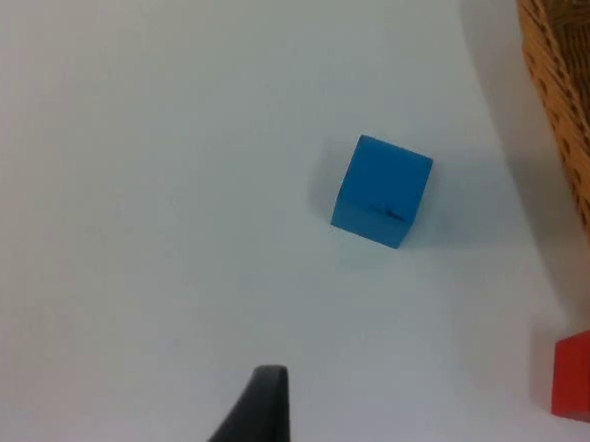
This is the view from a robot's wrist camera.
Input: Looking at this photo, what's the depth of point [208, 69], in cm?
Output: 46.2
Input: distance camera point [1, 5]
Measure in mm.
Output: 471
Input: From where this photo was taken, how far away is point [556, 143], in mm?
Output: 449
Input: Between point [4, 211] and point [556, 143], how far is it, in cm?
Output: 38.2
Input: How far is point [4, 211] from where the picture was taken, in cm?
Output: 41.0
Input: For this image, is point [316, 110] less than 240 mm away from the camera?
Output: No
